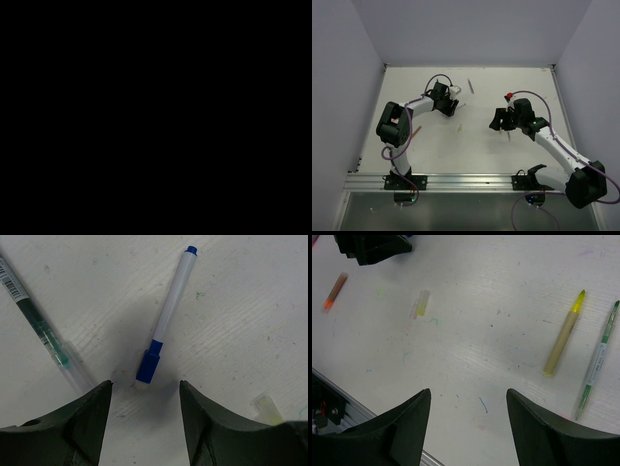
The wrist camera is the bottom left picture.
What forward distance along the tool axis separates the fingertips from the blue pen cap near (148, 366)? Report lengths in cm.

0.7 centimetres

